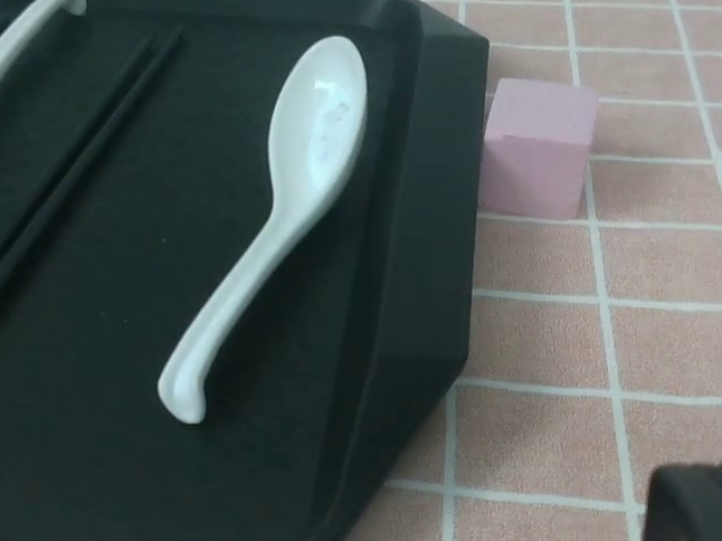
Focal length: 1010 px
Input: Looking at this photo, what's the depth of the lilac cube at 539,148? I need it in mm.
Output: 360 millimeters
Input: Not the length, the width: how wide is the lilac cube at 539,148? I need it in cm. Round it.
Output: 4 centimeters
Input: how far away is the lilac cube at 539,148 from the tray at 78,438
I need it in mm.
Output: 188 millimeters
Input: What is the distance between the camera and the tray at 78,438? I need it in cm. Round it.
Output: 30 centimeters
